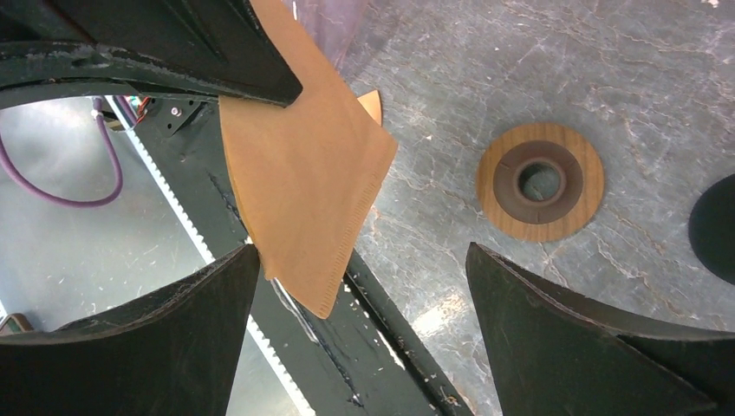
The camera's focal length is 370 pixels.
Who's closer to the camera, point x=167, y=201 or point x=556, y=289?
point x=556, y=289

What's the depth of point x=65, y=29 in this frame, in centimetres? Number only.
10

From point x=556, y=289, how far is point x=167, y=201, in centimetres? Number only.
45

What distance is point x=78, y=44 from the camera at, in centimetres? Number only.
10

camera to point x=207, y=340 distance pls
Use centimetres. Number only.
10

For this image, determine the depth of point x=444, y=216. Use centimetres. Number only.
35

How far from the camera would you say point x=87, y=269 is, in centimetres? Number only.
49

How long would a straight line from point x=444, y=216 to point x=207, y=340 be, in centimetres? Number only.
27

